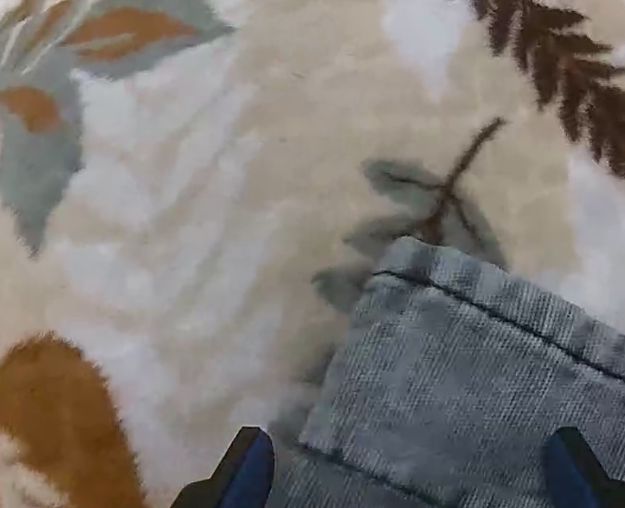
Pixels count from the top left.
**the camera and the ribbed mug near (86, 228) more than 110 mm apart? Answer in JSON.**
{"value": null}

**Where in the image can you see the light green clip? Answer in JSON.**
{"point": null}

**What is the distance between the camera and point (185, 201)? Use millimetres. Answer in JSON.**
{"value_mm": 154}

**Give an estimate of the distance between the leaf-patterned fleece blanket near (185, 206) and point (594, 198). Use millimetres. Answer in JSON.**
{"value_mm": 141}

